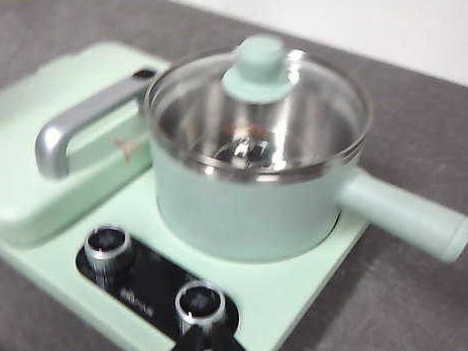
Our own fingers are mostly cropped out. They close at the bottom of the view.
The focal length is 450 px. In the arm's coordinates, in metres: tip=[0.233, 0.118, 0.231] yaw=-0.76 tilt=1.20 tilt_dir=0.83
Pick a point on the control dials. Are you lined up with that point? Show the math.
Control dials: pixel (200, 303)
Spot straight below the gripper: below the picture
Error right in the picture ≈ -0.008 m
Error up in the picture ≈ 0.113 m
Picture right, in the arm's axes = (cos(yaw), sin(yaw)) = (cos(-0.76), sin(-0.76)) = (0.725, -0.689)
Picture up, in the arm's axes = (-sin(yaw), cos(yaw)) = (0.689, 0.725)
Move = error right × picture right + error up × picture up = -0.008 × (0.725, -0.689) + 0.113 × (0.689, 0.725) = (0.072, 0.087) m
New position = tip + move = (0.233, 0.118) + (0.072, 0.087) = (0.305, 0.205) m
Length of the move = √(0.072² + 0.087²) = 0.113 m
Lined up (within 0.02 m)? 0.113 ≥ 0.02, so no
